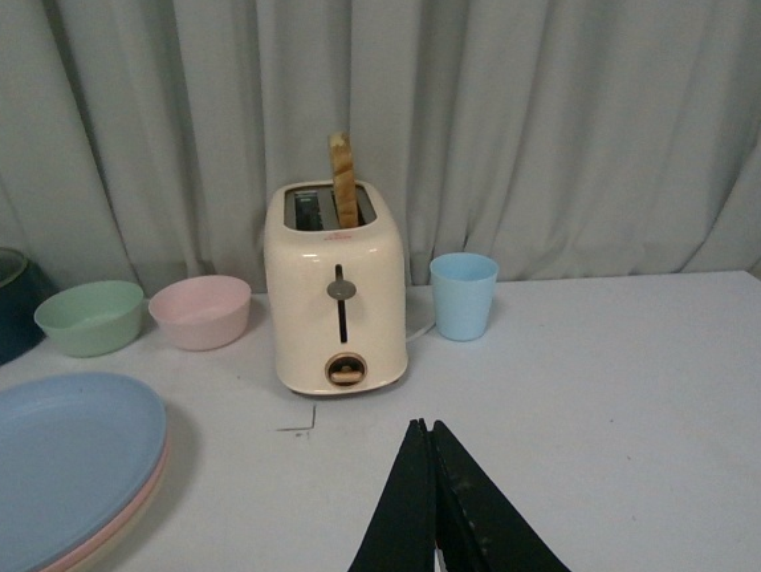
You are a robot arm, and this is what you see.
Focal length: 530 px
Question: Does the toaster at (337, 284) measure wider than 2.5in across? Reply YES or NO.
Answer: YES

